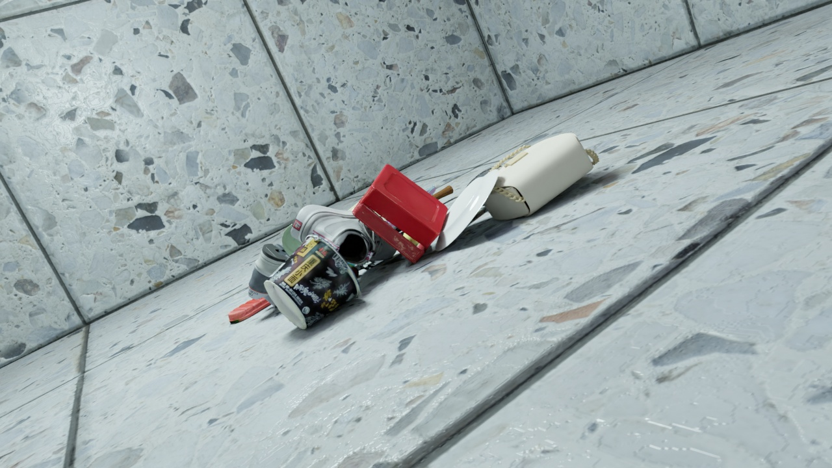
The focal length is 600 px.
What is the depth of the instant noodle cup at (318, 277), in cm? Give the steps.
Edges: (280, 312), (343, 257)
Actual size ~ 14.0 cm
Size in the image = sqrt((343 - 280)**2 + (312 - 257)**2) = 84 px
Depth = focal length * actual size / size in the image = 600 * 14.0 / 84 = 100.0 cm
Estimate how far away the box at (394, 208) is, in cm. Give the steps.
Edges: (368, 188), (435, 239)
Actual size ~ 16.0 cm
Size in the image = sqrt((435 - 368)**2 + (239 - 188)**2) = 84 px
Depth = focal length * actual size / size in the image = 600 * 16.0 / 84 = 114.3 cm
